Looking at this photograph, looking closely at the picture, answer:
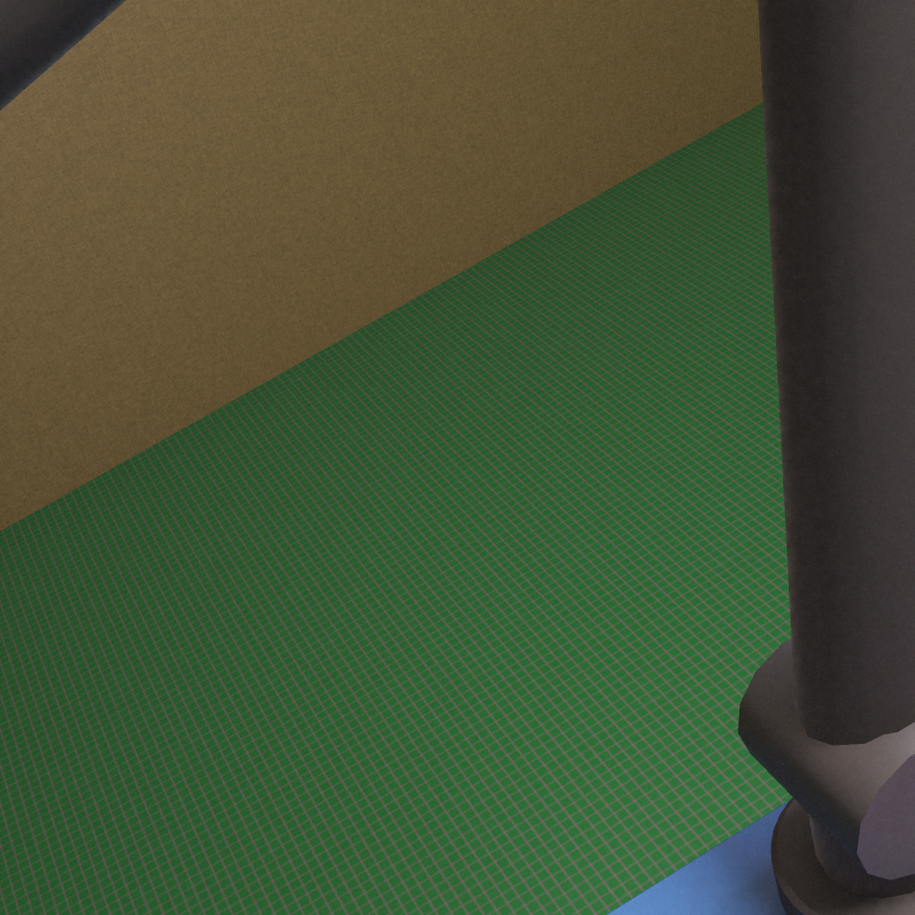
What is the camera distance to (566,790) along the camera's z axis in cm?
208.6

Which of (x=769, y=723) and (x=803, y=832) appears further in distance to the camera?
(x=803, y=832)

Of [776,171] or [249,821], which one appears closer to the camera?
[776,171]

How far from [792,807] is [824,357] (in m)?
0.374

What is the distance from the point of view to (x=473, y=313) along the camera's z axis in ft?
10.544

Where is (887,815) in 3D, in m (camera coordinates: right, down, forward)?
(0.223, 0.186, 0.744)

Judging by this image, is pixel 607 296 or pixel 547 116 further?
pixel 547 116

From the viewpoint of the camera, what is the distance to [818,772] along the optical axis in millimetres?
764

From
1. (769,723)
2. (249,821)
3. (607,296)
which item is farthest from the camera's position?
(607,296)

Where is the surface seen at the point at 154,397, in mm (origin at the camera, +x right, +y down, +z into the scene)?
(-653, -129, 3085)

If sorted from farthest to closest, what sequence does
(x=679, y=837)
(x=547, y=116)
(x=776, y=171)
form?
1. (x=547, y=116)
2. (x=679, y=837)
3. (x=776, y=171)

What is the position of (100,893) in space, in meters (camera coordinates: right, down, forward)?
(-0.540, 0.659, 2.164)

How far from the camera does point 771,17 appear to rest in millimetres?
557

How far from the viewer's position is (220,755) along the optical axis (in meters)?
2.328

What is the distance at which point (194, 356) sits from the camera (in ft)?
10.158

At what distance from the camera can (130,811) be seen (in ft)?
7.487

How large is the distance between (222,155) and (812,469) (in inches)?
96.51

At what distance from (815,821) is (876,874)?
0.060 m

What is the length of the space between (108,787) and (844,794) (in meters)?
1.803

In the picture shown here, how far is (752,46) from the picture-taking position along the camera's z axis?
3.568m

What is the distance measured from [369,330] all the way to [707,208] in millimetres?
832

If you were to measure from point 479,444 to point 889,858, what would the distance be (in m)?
2.073

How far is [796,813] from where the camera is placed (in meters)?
0.883
